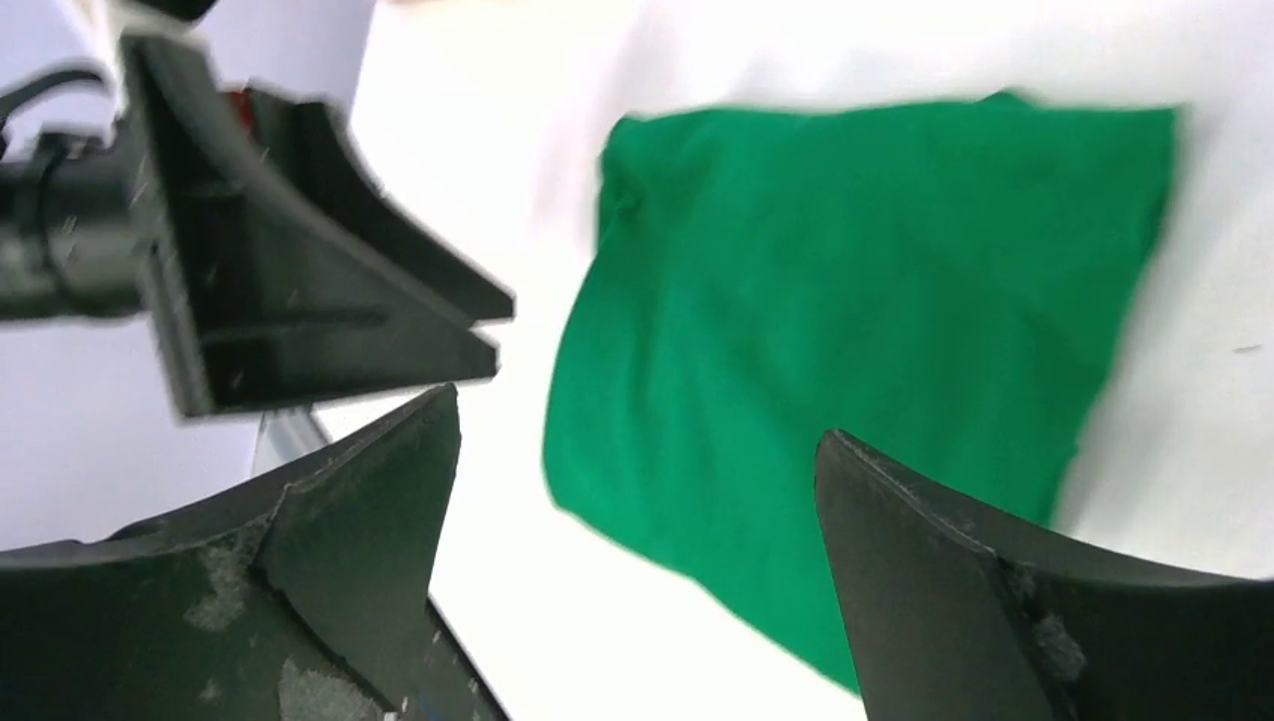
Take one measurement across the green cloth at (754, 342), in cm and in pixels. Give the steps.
Actual size ≈ 22.7 cm
Edge pixels: (575, 302), (1084, 416)
Size in the image = √((1084 - 575)² + (416 - 302)²) = 522 px
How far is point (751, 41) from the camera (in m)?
0.302
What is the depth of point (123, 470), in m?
0.711
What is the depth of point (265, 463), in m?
0.774
